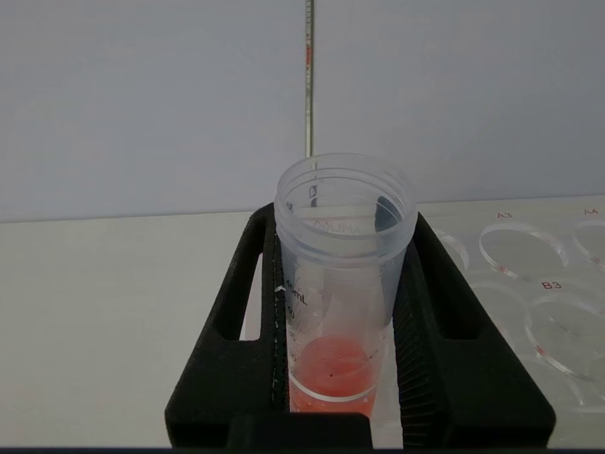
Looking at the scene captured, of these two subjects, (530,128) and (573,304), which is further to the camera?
(530,128)

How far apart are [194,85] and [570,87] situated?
215mm

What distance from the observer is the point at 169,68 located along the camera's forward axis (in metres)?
0.215

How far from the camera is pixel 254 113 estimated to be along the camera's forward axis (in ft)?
0.770

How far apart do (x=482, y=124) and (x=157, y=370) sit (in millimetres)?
227

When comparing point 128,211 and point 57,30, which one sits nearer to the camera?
point 57,30

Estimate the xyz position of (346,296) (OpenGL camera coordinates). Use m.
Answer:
(0.011, -0.017, -0.102)

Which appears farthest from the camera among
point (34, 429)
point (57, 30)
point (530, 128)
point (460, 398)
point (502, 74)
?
point (530, 128)

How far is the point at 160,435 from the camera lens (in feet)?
0.545

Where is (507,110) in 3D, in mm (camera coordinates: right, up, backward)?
(122, 69, -245)

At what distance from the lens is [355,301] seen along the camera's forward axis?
0.338 ft

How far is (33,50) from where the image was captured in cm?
20.5

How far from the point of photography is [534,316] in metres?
0.183

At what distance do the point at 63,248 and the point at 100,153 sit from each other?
0.063m

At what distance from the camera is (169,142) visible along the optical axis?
0.243 m

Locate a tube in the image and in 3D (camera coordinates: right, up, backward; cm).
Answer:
(338,284), at (0.9, -1.4, -10.0)

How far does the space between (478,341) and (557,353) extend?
0.117 meters

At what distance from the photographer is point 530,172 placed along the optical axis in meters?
0.276
